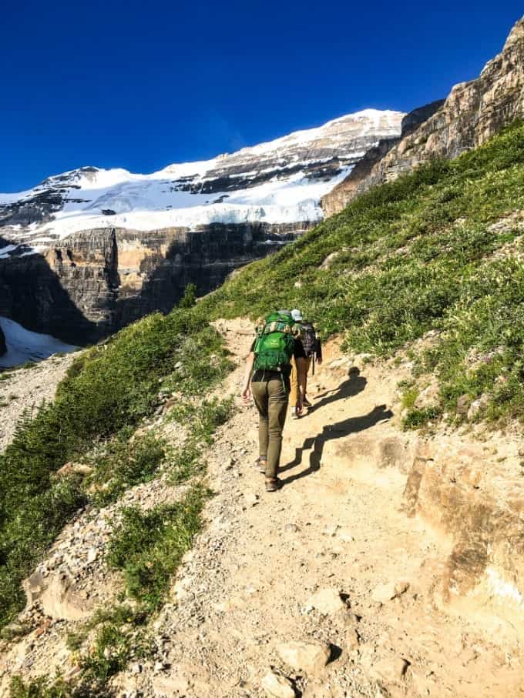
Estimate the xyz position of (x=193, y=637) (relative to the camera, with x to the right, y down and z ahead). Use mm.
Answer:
(-673, 2854, 4422)

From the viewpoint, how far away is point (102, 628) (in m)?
4.84

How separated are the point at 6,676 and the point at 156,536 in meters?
2.22

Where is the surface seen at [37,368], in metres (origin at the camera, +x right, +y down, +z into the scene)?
(-17.54, 1.50, 34.97)

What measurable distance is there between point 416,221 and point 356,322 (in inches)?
318

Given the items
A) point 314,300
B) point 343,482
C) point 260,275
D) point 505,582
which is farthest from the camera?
point 260,275

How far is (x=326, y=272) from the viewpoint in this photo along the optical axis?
18.0m

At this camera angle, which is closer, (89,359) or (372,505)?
(372,505)

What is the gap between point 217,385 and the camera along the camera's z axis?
12477mm

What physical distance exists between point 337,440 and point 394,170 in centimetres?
2950

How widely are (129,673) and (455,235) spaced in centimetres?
1390

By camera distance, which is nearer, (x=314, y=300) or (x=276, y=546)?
(x=276, y=546)

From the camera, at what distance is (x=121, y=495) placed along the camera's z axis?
8.26 metres

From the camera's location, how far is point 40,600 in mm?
6336

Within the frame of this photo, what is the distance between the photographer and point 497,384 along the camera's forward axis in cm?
616

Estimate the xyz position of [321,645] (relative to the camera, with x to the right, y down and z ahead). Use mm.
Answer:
(534, 2650, 4000)

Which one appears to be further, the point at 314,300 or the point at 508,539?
the point at 314,300

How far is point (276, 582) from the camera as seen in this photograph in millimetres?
4988

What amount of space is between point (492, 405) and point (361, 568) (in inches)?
106

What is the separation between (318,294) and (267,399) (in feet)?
31.1

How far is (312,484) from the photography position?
688 centimetres

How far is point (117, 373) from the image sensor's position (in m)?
14.7

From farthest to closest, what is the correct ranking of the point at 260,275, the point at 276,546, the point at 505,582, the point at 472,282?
the point at 260,275 → the point at 472,282 → the point at 276,546 → the point at 505,582
